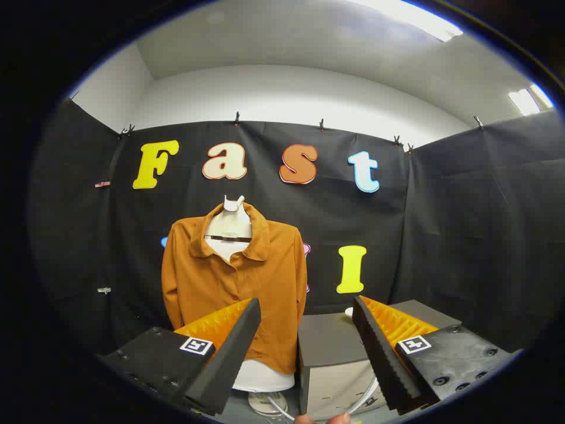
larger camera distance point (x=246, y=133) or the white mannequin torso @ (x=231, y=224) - Point (x=246, y=133)
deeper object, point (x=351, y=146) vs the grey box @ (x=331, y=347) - Point (x=351, y=146)
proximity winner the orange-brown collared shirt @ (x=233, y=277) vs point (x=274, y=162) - The orange-brown collared shirt @ (x=233, y=277)
